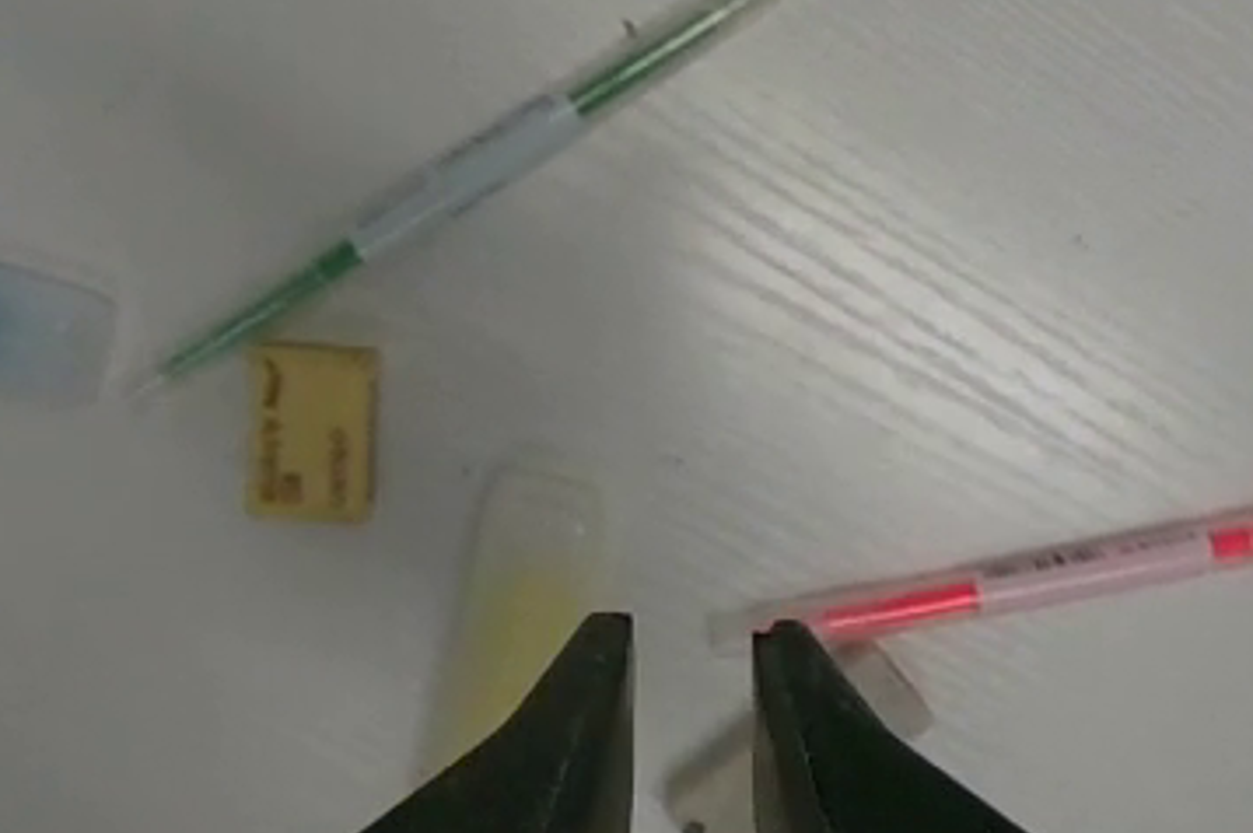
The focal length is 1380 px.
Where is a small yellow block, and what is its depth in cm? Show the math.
Pixel: (309, 432)
Edges: (311, 523), (316, 344)
Size in the image = √((316 - 311)² + (523 - 344)²) = 179 px
Real size ≈ 3.3 cm
Depth = focal length × real size / size in the image = 1380 × 3.3 / 179 = 25.4 cm
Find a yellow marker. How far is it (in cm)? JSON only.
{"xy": [509, 607], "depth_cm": 27.3}
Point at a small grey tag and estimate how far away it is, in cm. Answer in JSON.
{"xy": [708, 824], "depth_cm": 27.5}
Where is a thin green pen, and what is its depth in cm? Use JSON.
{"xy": [498, 152], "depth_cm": 25.9}
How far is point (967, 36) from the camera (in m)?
0.26
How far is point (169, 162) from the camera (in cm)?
25.7
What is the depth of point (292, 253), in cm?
26.1
